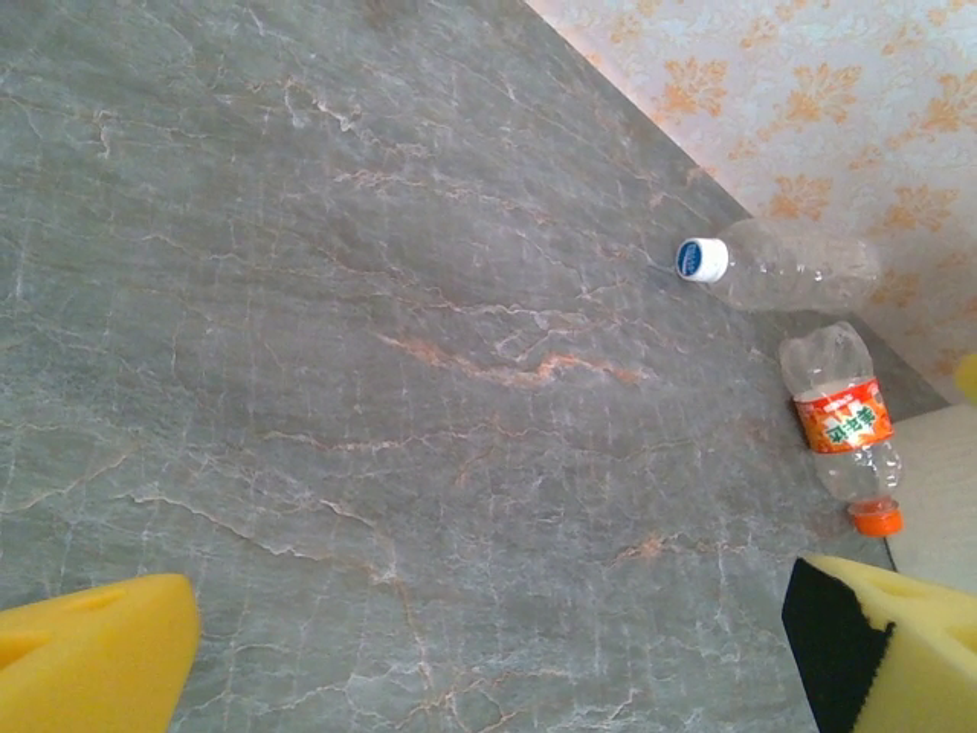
Estimate the distance that separates the bottle @ (x=826, y=365) and the orange cap @ (x=873, y=518).
=> approx 12.0 cm
Length of the bottle @ (x=826, y=365)?
=> It measures roughly 15.7 cm.
